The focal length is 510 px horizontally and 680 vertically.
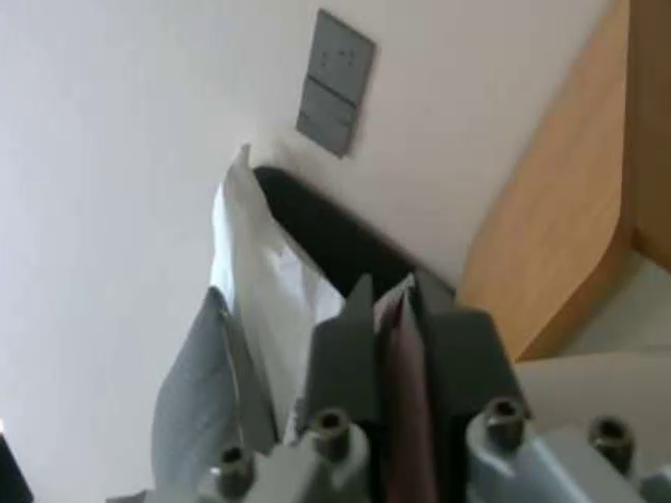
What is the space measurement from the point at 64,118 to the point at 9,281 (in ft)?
2.354

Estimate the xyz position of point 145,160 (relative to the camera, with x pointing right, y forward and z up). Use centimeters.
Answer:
(-37.0, 99.9, 13.3)

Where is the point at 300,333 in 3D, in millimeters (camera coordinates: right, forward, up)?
(-55, 800, -98)

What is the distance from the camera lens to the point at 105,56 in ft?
2.940

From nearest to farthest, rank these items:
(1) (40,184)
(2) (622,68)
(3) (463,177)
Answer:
(2) (622,68) → (3) (463,177) → (1) (40,184)

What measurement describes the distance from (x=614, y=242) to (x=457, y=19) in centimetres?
38.0

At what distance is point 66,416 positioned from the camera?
6.285 ft

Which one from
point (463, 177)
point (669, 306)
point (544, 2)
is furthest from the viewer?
point (463, 177)

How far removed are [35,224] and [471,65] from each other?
1132mm

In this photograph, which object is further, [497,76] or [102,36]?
[102,36]

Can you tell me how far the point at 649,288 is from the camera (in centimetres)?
33.6

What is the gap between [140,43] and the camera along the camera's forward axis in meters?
0.850

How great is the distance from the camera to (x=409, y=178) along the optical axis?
0.790 m

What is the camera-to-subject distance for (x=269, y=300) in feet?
2.678

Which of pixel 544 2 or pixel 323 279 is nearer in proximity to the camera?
pixel 544 2

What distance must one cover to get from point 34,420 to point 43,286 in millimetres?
781

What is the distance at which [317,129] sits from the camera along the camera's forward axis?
2.650ft

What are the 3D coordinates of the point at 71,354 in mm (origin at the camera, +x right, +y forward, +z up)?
(-840, 1626, -247)

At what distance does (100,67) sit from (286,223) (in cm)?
39.7

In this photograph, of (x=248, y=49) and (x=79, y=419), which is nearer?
(x=248, y=49)

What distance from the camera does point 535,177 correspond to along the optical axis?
0.568 meters

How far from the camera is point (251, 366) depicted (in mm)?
794

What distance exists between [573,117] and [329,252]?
44.0 centimetres
